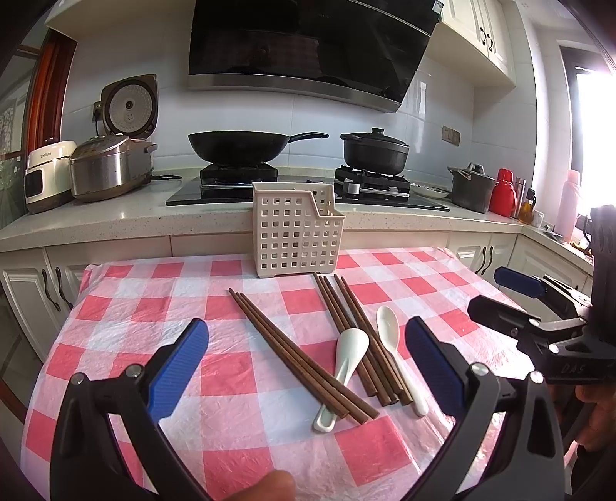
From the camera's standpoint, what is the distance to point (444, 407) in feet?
0.209

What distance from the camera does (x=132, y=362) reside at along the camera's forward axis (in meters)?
0.192

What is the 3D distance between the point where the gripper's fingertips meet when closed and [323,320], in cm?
18.6

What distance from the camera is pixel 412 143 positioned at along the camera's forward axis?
1101mm

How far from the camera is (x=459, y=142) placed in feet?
3.829

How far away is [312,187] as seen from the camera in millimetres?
416

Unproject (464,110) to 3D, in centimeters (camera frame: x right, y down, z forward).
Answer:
(102.6, -93.7, 107.9)

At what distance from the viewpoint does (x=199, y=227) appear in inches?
15.68

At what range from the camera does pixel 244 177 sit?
601 mm

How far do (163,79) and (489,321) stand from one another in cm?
117.8

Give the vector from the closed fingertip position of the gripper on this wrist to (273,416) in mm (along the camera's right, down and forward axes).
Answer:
(-29, 110, 44)

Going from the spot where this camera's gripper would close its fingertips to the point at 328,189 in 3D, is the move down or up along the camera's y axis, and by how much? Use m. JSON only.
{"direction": "up", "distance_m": 0.154}

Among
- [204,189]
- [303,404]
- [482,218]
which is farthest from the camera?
[482,218]

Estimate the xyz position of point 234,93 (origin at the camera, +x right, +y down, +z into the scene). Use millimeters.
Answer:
(-298, -659, 778)

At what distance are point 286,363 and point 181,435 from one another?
0.134 metres

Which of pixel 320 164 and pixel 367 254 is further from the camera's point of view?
pixel 320 164

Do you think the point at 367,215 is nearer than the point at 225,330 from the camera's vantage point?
No

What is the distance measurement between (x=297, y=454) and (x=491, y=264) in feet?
3.463

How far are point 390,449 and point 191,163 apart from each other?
3.460 ft

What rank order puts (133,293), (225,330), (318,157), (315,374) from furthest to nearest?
(318,157) > (133,293) > (225,330) > (315,374)

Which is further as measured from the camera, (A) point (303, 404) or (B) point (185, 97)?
(B) point (185, 97)

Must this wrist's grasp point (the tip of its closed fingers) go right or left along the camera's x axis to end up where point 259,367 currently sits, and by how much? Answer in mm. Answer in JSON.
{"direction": "left", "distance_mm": 49}

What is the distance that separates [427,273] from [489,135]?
4.444ft

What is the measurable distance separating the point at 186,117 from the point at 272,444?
1.053 metres

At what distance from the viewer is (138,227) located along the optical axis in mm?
359

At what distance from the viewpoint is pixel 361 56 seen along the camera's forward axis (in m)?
0.665

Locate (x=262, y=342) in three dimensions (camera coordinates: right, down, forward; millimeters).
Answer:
(-52, 103, 261)
